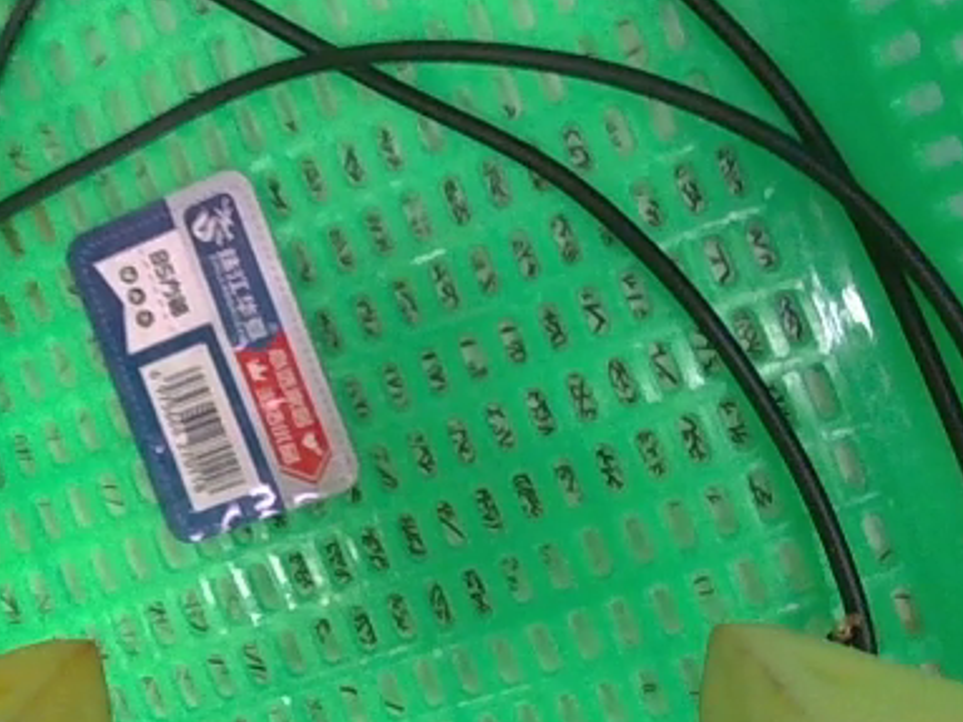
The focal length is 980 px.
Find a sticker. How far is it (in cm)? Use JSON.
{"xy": [212, 361], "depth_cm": 16.0}
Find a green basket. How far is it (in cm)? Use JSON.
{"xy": [408, 705], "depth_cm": 16.0}
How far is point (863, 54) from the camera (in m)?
0.129
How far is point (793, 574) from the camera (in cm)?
14.6
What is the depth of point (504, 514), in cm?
15.4
